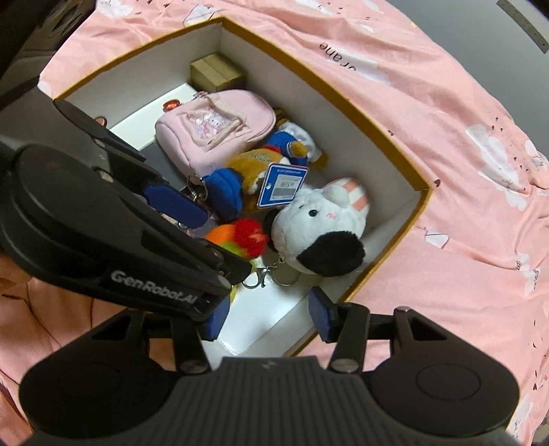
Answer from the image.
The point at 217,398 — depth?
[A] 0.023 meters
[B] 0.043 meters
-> [B] 0.043 meters
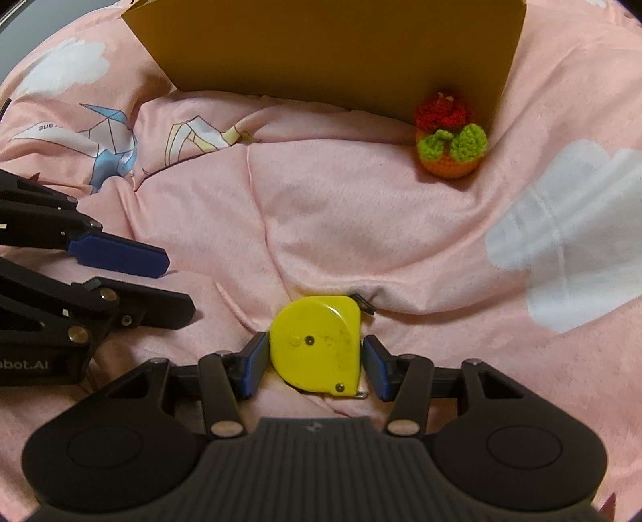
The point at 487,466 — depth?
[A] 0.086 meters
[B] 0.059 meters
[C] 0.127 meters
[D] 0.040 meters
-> [D] 0.040 meters
